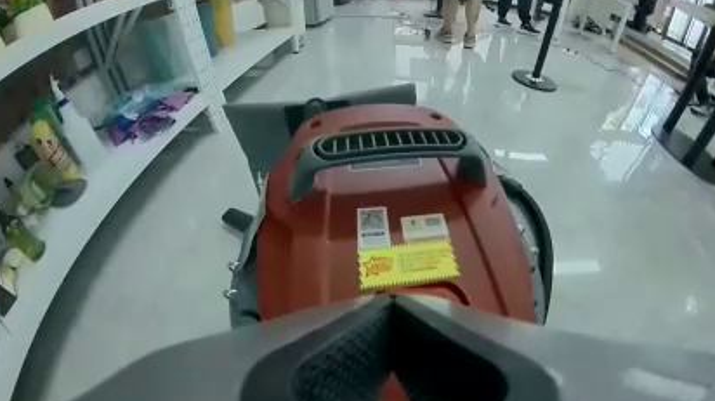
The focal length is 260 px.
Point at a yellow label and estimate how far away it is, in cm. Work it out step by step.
Pixel: (406, 266)
Opposite edges: (358, 272), (455, 257)
Apparent span = √((455 − 358)² + (272 − 257)²) = 98 px
Physical span ≈ 6.0 cm
Distance from the camera = focal length × physical span ÷ apparent span = 260 × 6.0 ÷ 98 = 15.9 cm
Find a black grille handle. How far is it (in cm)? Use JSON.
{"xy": [387, 146], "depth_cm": 16.2}
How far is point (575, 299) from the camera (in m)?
0.530
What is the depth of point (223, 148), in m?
0.878
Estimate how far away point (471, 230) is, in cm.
17.1
